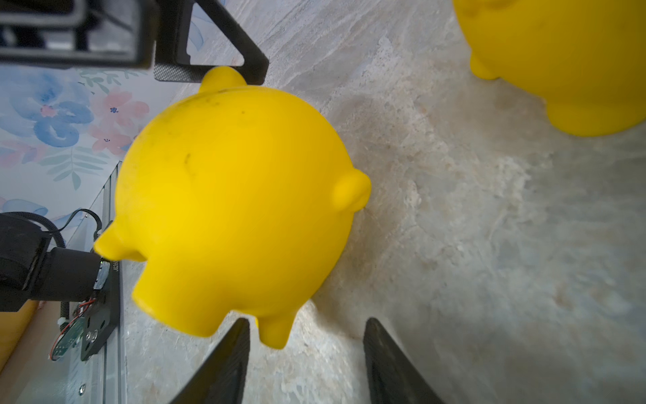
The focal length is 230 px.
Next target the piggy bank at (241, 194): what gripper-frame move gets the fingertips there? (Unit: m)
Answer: Left by 0.023 m, up by 0.056 m, forward by 0.005 m.
